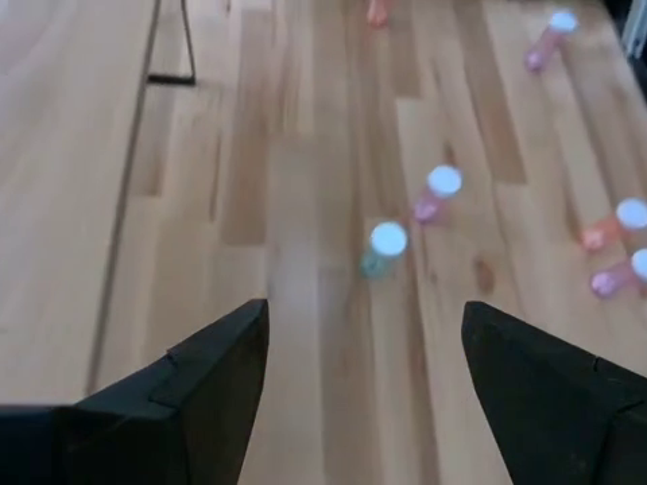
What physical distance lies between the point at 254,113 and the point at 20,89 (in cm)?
21.9

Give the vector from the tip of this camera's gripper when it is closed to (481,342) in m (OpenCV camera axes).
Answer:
(0.022, 0.002, -0.015)

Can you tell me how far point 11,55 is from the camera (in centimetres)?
23.4

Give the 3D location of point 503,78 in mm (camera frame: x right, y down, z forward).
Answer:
(204, -185, 488)

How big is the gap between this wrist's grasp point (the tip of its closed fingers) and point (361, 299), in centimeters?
25.8

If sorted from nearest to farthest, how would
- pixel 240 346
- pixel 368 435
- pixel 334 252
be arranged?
pixel 240 346 → pixel 368 435 → pixel 334 252

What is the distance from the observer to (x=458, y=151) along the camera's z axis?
439 millimetres

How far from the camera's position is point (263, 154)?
406mm

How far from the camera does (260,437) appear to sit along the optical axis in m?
0.32

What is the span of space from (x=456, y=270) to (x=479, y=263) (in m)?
0.02

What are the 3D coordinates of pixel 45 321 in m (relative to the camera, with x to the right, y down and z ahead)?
(-0.119, 0.034, 0.188)

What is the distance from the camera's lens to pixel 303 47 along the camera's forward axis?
46.5 centimetres

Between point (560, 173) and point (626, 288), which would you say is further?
point (560, 173)

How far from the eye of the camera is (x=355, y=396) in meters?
0.33

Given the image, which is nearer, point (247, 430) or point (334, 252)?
point (247, 430)

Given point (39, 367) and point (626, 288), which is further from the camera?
point (626, 288)

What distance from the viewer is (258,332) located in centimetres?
9.2

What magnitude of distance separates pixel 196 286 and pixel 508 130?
353mm

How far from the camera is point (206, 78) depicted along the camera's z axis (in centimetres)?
43.2

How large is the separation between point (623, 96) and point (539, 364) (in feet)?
1.87

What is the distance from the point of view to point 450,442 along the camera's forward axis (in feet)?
1.08

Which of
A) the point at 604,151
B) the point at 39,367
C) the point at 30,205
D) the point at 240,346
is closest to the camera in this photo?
the point at 240,346

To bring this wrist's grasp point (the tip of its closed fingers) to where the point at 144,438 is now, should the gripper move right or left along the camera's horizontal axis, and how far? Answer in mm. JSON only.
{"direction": "left", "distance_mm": 33}

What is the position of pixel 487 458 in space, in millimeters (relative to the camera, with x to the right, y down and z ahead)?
(126, 167, 329)

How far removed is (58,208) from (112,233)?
2.8 cm

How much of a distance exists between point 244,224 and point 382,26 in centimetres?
29.1

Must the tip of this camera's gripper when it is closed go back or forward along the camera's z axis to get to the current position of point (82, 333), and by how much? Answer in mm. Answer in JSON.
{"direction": "forward", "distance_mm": 79}
